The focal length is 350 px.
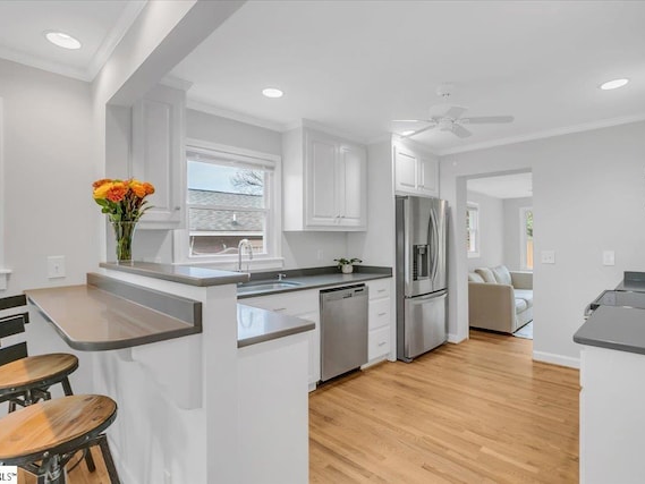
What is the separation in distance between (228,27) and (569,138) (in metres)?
3.49

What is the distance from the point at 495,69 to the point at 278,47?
145 centimetres

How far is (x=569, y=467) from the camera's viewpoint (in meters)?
2.00

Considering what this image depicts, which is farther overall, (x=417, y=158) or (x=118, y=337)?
(x=417, y=158)

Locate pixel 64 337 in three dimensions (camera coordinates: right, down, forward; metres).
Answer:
(-0.84, 0.31, 1.15)

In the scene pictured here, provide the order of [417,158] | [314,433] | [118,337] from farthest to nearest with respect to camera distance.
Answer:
[417,158], [314,433], [118,337]

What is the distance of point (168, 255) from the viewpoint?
2.79 metres

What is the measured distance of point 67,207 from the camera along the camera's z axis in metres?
2.31

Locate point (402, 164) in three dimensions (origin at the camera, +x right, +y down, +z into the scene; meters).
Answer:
(0.91, -0.87, 4.00)

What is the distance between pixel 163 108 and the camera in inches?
95.1

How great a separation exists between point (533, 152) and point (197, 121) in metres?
3.46

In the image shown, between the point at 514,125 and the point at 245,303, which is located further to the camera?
the point at 514,125

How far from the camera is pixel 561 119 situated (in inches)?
132

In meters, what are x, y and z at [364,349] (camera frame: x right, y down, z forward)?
(0.42, 1.07, 3.50)

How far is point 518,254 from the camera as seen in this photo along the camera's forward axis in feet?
25.7

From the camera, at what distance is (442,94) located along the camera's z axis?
2.70 metres

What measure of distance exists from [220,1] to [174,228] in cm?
158

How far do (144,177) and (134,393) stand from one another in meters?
1.33

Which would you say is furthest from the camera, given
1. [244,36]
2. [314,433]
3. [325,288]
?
[325,288]

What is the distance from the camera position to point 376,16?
1.79 metres

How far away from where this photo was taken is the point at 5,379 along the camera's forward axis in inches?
61.4

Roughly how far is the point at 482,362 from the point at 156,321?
11.7ft

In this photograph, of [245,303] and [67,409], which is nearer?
[67,409]
